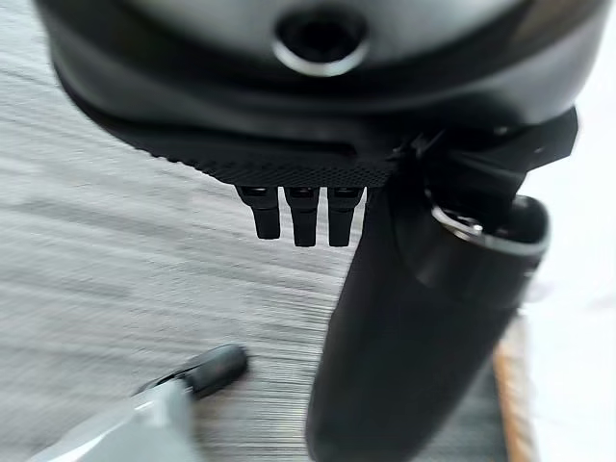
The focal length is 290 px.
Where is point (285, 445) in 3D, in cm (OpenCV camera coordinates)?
(-7.1, 39.5, 56.9)

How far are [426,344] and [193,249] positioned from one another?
62.0 cm

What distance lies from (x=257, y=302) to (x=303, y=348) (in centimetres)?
14.0

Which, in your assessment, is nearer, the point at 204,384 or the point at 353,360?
the point at 353,360

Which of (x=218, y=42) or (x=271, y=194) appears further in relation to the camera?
(x=271, y=194)

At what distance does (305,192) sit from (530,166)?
0.089 m

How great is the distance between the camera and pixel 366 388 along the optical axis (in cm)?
7.3

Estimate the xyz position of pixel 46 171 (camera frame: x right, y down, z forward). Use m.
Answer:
(-0.536, -0.137, 0.565)

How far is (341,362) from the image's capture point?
7.5 cm

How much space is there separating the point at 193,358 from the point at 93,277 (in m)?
0.241

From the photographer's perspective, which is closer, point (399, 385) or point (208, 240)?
point (399, 385)

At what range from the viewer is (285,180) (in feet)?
0.274

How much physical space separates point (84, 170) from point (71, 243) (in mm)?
153

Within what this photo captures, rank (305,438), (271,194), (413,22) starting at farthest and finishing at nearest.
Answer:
(271,194), (305,438), (413,22)

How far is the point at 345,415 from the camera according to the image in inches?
3.12

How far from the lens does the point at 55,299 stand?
1.688 feet

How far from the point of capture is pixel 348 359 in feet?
0.238

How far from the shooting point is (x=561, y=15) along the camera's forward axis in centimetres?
4.1

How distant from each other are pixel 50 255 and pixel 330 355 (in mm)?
671

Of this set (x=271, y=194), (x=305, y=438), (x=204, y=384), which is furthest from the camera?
(x=204, y=384)

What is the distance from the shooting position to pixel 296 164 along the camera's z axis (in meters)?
0.068

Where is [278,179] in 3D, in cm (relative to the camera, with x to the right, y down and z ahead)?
(-1.2, -1.8, 8.4)

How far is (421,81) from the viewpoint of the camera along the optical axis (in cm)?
4.4
